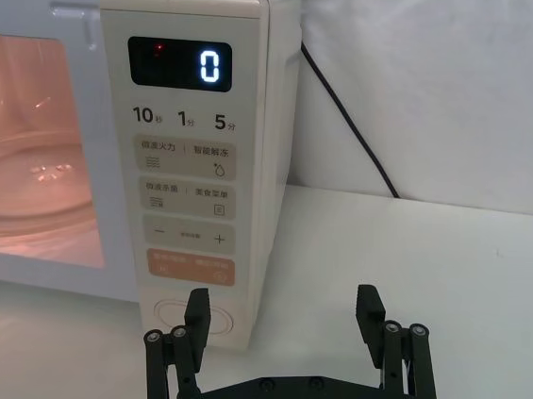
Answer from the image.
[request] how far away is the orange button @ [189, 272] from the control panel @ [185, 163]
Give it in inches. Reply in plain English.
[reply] I get 3.1 inches.
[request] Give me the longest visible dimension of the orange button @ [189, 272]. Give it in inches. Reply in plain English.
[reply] It measures roughly 2.3 inches.
